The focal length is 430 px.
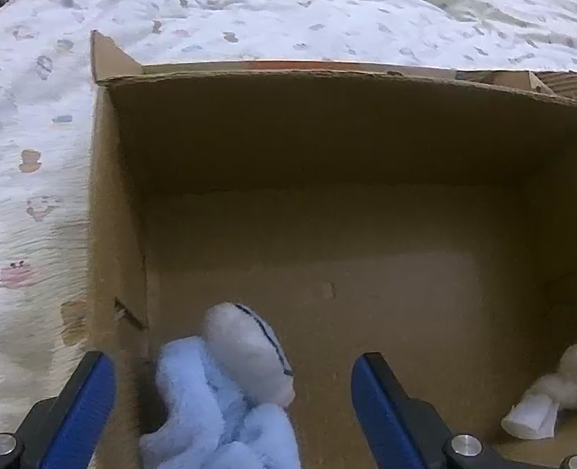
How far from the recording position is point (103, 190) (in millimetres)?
143

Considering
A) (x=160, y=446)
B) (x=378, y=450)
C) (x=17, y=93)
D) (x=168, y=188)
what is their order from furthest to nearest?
1. (x=17, y=93)
2. (x=168, y=188)
3. (x=160, y=446)
4. (x=378, y=450)

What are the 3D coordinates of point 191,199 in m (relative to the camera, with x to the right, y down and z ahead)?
(-0.057, -0.021, 0.250)

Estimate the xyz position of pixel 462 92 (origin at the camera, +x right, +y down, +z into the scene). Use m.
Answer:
(0.085, -0.068, 0.188)

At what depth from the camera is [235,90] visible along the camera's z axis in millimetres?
171

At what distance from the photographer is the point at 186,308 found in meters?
0.228

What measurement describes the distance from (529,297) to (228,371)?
0.711ft

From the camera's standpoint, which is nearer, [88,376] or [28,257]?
[88,376]

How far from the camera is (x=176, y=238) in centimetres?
24.1

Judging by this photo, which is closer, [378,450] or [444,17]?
[378,450]

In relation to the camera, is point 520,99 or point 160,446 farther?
point 520,99

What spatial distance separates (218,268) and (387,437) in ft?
0.547

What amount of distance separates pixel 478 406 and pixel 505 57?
59.3 cm

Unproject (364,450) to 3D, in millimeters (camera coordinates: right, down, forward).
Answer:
(44, 116, 211)

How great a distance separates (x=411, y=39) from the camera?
568mm

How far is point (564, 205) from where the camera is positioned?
0.252 m

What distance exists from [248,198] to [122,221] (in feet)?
0.312

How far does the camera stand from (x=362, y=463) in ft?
0.681

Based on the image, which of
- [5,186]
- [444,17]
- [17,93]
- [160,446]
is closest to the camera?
[160,446]

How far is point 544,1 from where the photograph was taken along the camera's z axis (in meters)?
0.805

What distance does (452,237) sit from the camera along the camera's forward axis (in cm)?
27.3

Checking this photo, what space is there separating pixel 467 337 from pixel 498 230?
0.272ft

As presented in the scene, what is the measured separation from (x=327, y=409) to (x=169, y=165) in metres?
0.154
